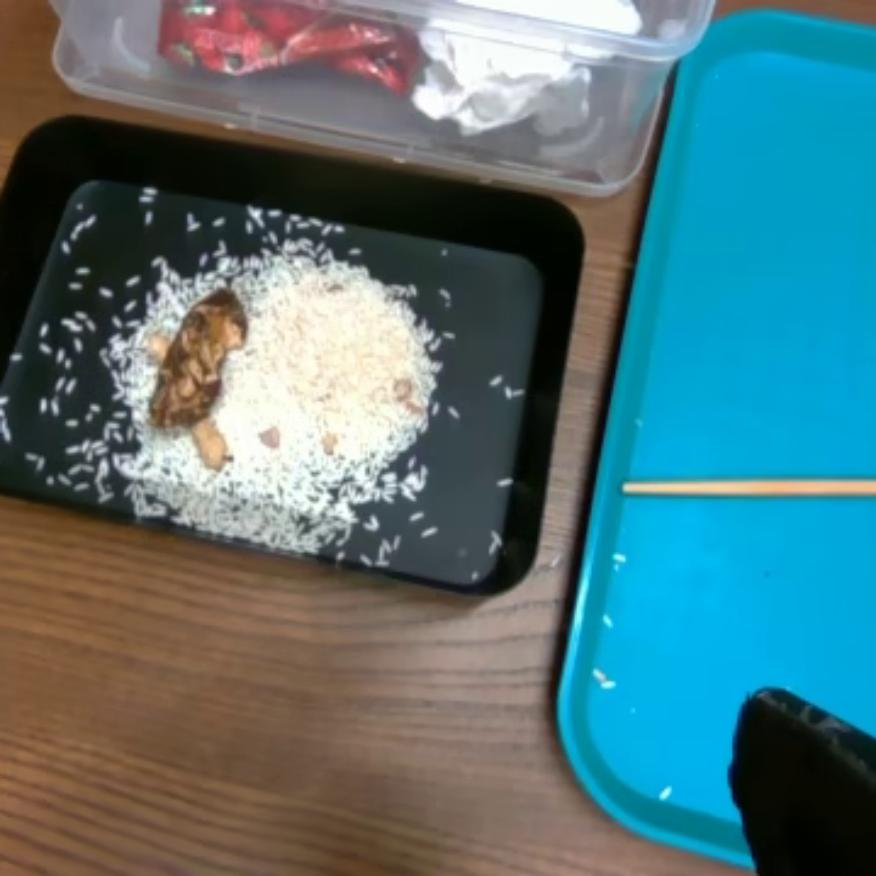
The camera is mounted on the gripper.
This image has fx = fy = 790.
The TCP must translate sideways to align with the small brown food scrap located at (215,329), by three inches to the left.
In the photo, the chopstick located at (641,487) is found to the right of the gripper.
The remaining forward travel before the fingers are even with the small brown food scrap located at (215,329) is eleven inches.
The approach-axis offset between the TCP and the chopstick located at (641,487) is nine inches.
